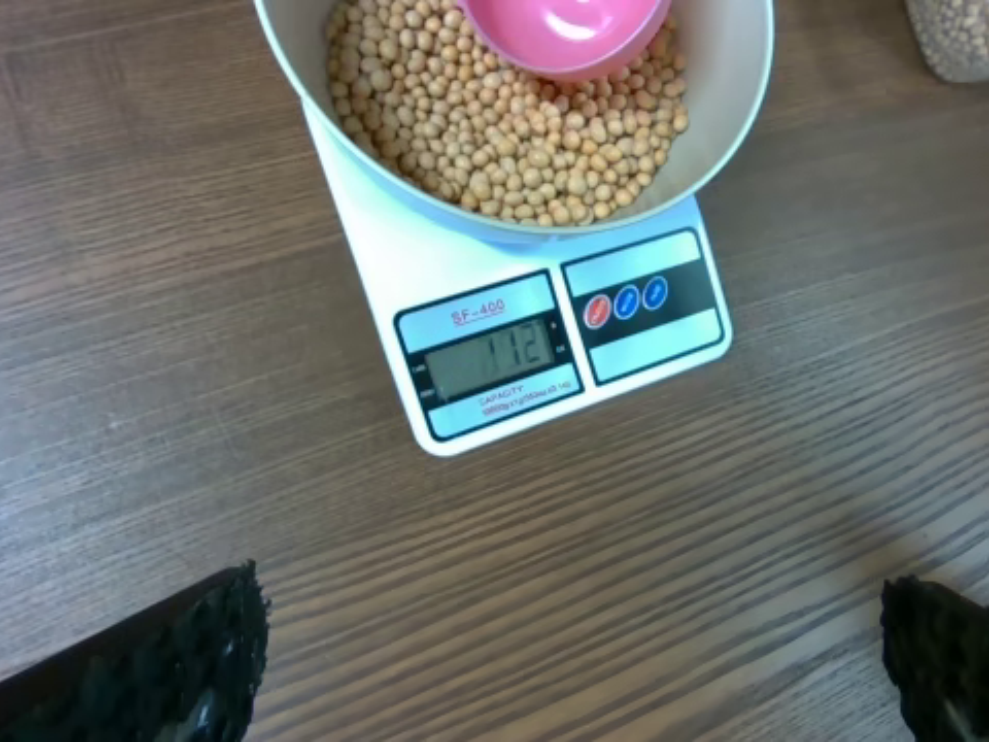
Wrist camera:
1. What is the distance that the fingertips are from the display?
approx 19.4cm
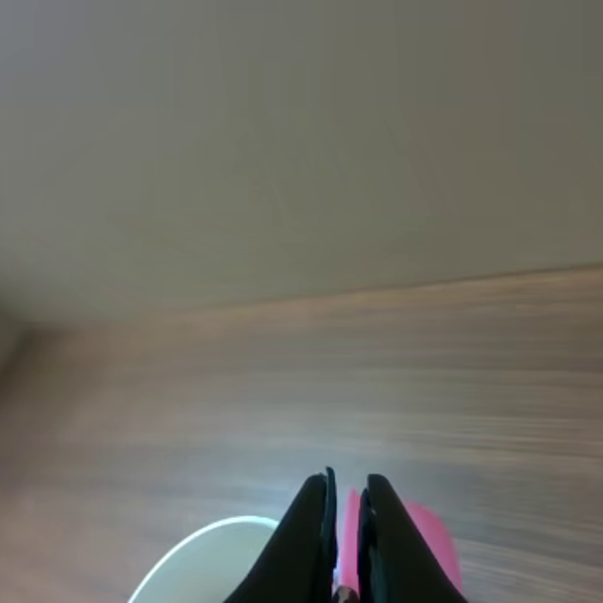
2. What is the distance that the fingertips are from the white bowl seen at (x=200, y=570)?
approx 30.8cm
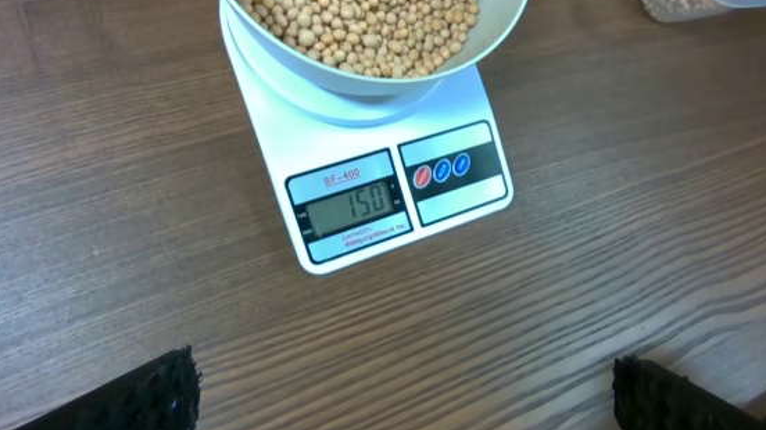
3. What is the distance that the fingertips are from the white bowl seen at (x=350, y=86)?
approx 15.7cm
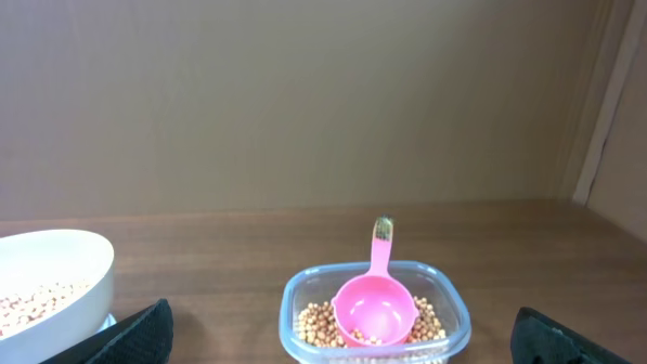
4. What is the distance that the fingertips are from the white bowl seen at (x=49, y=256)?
approx 40.6cm
